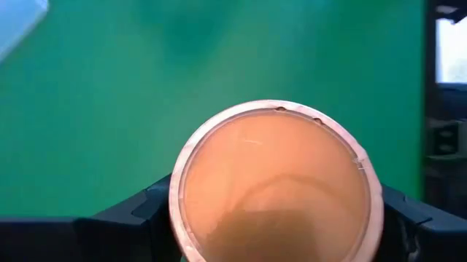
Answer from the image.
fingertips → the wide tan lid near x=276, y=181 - 29 millimetres
